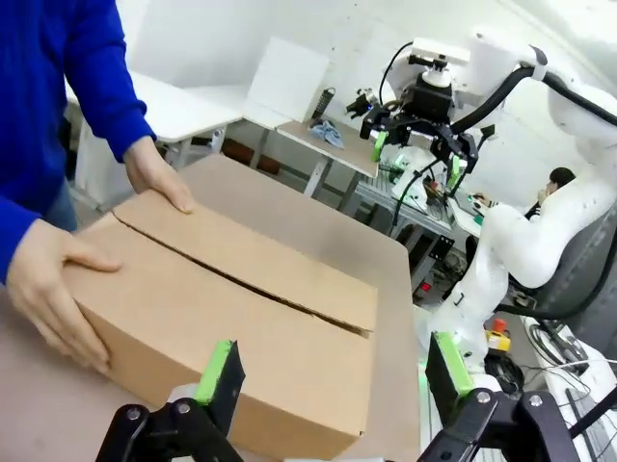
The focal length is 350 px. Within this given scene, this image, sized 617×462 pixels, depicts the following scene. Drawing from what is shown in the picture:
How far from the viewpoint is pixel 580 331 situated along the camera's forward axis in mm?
2430

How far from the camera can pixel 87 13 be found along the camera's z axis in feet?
1.181

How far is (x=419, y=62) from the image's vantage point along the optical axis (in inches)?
16.42

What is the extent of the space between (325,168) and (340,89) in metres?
1.590

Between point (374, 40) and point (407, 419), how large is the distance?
3.120 m

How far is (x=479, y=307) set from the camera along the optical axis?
72.7 centimetres

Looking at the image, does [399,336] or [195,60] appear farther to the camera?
[195,60]

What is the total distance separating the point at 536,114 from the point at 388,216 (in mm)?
2083

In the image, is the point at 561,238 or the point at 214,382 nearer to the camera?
the point at 214,382

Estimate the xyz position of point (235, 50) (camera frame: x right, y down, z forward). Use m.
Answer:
(-0.590, -1.509, 2.524)

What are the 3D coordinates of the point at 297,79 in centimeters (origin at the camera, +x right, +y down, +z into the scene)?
(-6.5, -92.0, 190.9)

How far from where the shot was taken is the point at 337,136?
6.082ft

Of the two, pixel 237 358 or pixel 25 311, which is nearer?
pixel 237 358

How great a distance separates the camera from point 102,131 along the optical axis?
1.403 feet

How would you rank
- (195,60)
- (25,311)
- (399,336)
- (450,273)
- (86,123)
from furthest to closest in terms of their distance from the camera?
(450,273), (195,60), (86,123), (399,336), (25,311)

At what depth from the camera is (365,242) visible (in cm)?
84.1

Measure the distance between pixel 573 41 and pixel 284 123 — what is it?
2772 millimetres

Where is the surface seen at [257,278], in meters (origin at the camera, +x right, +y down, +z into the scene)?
(-0.058, 0.049, 0.399)

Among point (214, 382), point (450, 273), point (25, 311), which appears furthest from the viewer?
point (450, 273)

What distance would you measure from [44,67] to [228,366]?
0.495m

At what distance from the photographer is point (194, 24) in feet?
5.873

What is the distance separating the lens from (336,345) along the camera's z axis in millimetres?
362

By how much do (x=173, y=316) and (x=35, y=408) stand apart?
185mm
